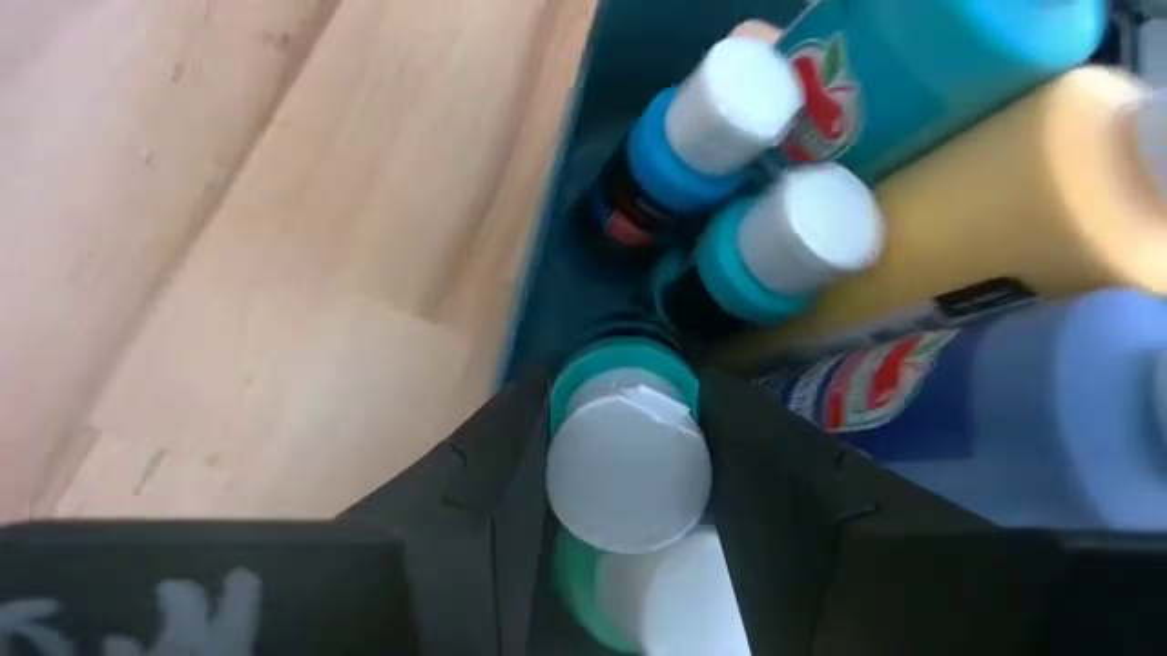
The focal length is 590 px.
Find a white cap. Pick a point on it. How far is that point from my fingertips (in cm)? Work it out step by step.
Where the fingertips would meet: pixel (636, 431), depth: about 10.9 cm
White cap: pixel (735, 106), depth: about 13.2 cm
Forward = object depth - fingertip depth = 13.2 - 10.9 = 2.3 cm
Right of the fingertips: about 2.5 cm
Down from the fingertips: about -6.9 cm
Straight-line distance = sqrt(forward^2 + right^2 + down^2) = sqrt(2.3^2 + 2.5^2 + (-6.9)^2) = 7.7 cm
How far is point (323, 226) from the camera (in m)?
0.197
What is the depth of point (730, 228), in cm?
15.0
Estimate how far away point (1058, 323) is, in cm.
10.0
